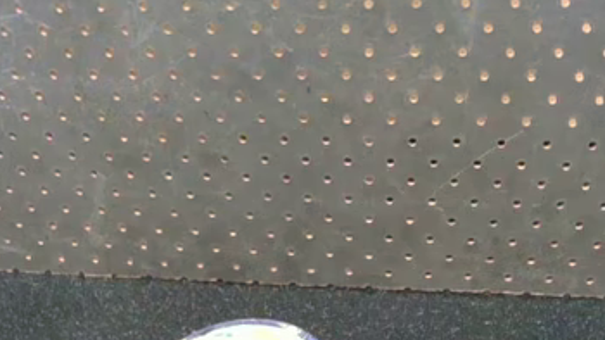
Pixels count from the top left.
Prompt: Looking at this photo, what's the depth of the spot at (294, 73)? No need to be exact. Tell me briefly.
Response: 335 millimeters from the camera.

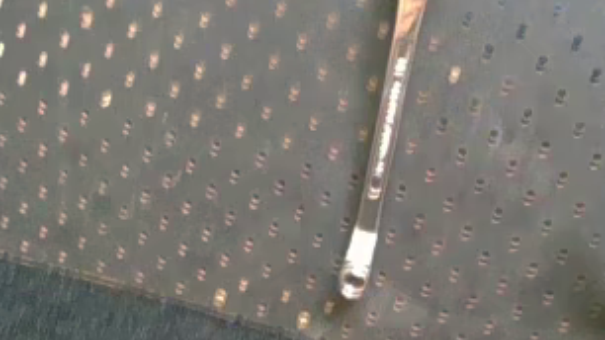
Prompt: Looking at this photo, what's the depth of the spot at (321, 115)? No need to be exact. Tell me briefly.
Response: 339 millimeters from the camera.

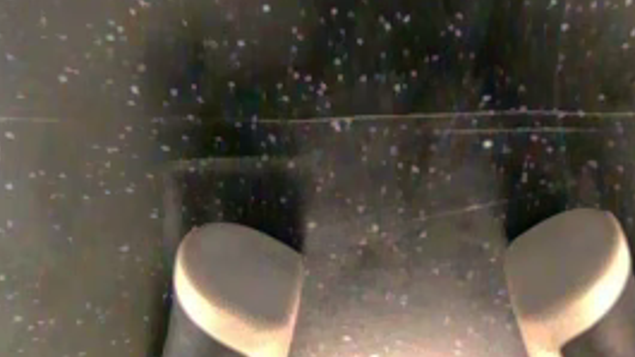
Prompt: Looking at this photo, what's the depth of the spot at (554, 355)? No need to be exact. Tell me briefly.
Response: 77 millimeters from the camera.

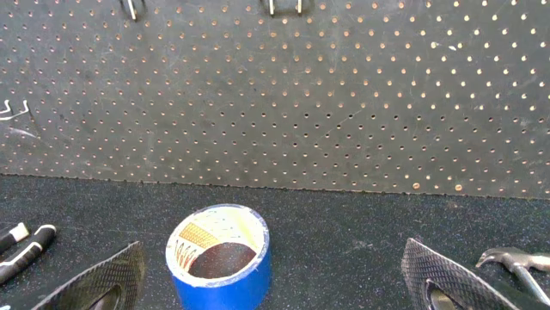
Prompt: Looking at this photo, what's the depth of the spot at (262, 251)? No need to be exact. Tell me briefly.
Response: 227 millimeters from the camera.

